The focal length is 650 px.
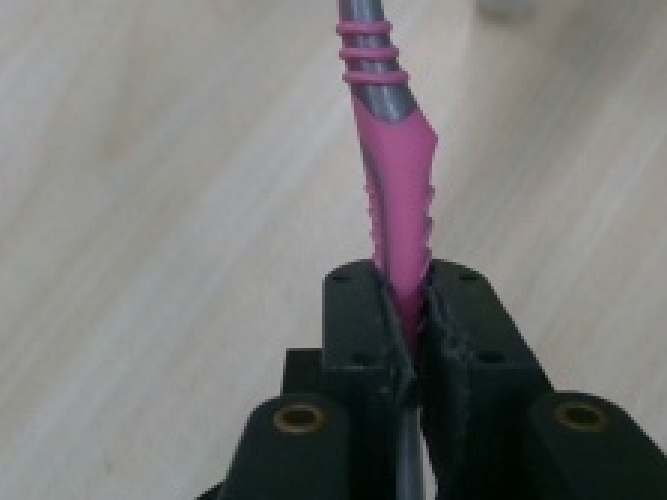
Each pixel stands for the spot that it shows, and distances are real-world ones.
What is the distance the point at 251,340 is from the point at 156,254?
0.126 ft

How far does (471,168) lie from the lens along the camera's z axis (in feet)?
0.612

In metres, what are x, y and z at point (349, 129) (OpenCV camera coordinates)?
(0.005, -0.036, 0.193)

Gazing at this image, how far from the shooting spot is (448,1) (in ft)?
0.662

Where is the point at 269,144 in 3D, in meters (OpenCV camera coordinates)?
(-0.019, -0.031, 0.195)

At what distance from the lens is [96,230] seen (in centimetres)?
19.2

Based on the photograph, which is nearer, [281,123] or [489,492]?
[489,492]

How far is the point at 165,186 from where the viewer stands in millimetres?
194

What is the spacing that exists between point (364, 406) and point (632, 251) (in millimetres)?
130

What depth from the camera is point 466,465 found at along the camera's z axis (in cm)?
7.4

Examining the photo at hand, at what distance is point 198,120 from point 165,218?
3.2cm

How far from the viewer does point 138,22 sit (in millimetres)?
211

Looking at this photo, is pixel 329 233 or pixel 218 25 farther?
pixel 218 25

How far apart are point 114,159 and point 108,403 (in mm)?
73

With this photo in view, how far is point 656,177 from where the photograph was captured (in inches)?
7.11

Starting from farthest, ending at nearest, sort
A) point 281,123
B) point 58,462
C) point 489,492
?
point 281,123
point 58,462
point 489,492

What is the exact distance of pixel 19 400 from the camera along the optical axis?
0.595 feet

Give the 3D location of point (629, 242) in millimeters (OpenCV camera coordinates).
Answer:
(82, -2, 177)

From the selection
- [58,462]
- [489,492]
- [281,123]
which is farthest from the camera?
[281,123]

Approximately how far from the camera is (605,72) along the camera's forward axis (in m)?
0.190

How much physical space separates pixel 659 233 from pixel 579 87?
0.049 meters

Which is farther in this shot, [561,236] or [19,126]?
[19,126]

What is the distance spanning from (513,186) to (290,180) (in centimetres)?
6.4
